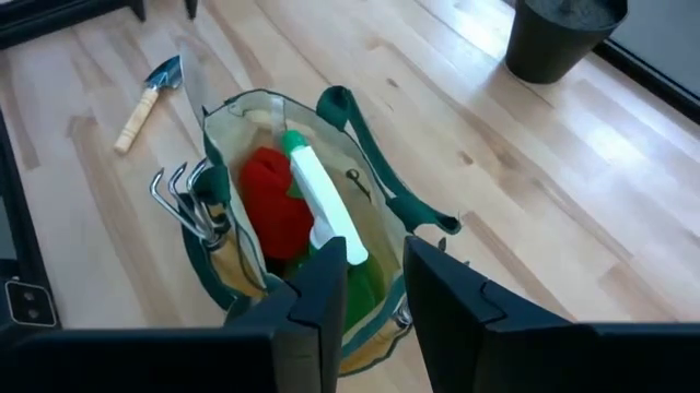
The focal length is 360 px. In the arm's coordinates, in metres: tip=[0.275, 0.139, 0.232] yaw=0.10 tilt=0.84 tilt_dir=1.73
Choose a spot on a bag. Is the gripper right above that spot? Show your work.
Bag: at (387, 212)
Spot straight below the gripper: (378, 311)
Offset right in the picture: about 0.008 m
Offset up in the picture: about 0.063 m
Picture right, in the arm's axes = (cos(yaw), sin(yaw)) = (cos(0.10), sin(0.10)) = (0.995, 0.100)
Picture up, in the arm's axes = (-sin(yaw), cos(yaw)) = (-0.100, 0.995)
Move = offset right * picture right + offset up * picture up = 0.008 * (0.995, 0.100) + 0.063 * (-0.100, 0.995) = (0.002, 0.063) m
Goal = tip + move = (0.275, 0.139) + (0.002, 0.063) = (0.277, 0.202) m
Length of the move = sqrt(0.002^2 + 0.063^2) = 0.063 m
Lined up (within 0.02 m)? 0.063 >= 0.02, so no
